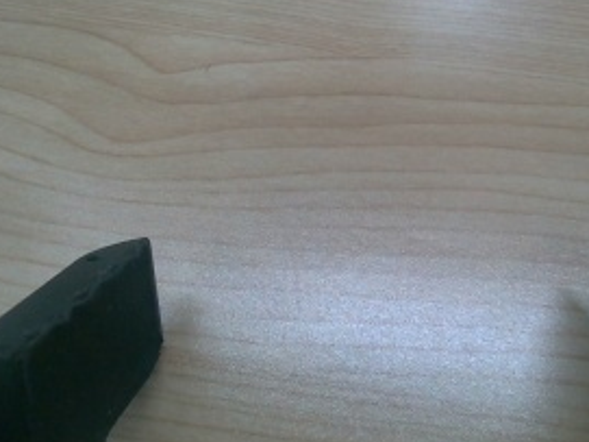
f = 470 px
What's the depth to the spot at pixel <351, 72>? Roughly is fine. 0.14 m
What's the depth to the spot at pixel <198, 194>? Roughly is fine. 0.12 m
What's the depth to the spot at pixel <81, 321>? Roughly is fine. 0.07 m
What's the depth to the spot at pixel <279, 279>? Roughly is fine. 0.11 m
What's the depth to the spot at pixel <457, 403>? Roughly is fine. 0.10 m
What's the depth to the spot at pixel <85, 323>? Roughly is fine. 0.07 m
